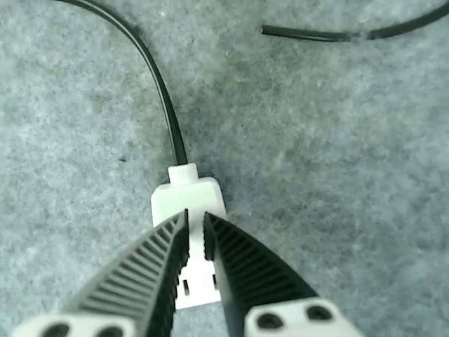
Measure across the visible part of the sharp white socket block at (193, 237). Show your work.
True size ≈ 5.4 cm
Edge pixels: (179, 166), (206, 303)
Size in the image = √((206 − 179)² + (303 − 166)²) = 140 px
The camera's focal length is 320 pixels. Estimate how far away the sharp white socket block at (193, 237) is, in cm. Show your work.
Depth = focal length × true size / size in the image = 320 × 5.4 / 140 = 12.3 cm
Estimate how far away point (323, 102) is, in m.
0.120
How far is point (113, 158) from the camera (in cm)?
12.9
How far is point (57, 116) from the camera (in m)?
0.128
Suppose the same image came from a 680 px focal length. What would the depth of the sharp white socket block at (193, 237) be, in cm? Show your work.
Depth = focal length × true size / size in the image = 680 × 5.4 / 140 = 26.2 cm
